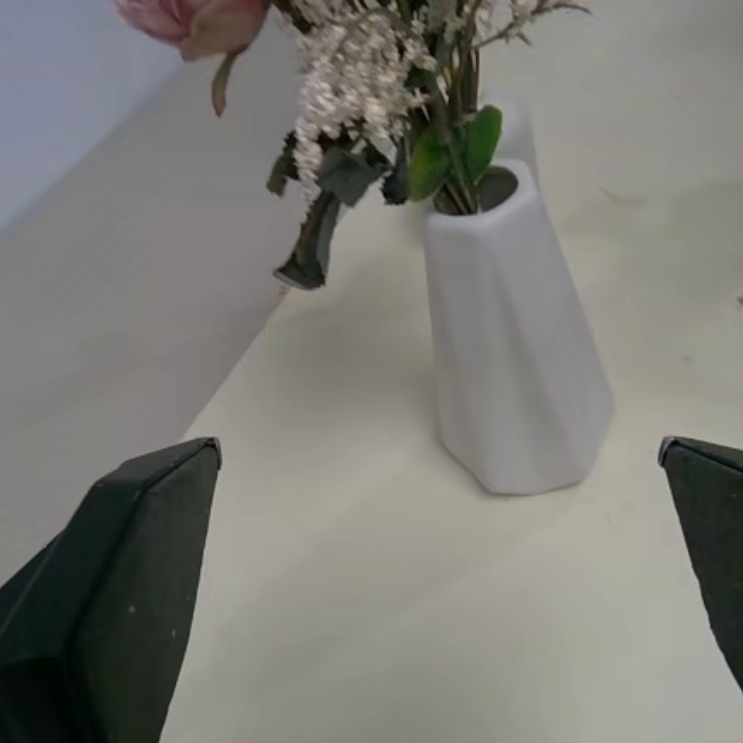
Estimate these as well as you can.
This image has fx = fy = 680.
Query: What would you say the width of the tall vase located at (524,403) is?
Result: 2.3 in
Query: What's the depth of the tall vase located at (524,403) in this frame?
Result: 10.3 in
